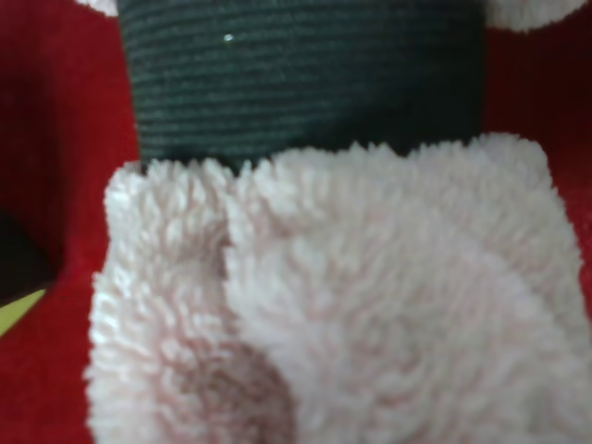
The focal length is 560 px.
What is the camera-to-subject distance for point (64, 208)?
20.9cm

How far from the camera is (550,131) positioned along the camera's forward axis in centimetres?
16.8

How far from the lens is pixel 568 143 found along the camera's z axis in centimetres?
16.7

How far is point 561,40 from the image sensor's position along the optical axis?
16.5 cm

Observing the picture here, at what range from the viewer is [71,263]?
8.23 inches

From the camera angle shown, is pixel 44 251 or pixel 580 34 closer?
pixel 580 34

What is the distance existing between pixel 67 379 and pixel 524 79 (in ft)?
0.620

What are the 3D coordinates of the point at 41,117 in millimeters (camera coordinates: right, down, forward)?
(-93, -37, 209)

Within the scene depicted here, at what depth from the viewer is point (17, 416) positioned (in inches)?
8.63

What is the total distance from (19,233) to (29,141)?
3.4cm

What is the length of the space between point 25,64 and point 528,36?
173 millimetres

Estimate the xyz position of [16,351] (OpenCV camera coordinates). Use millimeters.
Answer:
(-106, 51, 217)

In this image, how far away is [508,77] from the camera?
0.169 metres

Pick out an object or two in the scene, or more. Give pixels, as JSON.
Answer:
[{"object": "band", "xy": [306, 73]}]

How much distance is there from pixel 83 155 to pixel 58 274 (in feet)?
0.148

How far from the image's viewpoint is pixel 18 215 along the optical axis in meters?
0.214
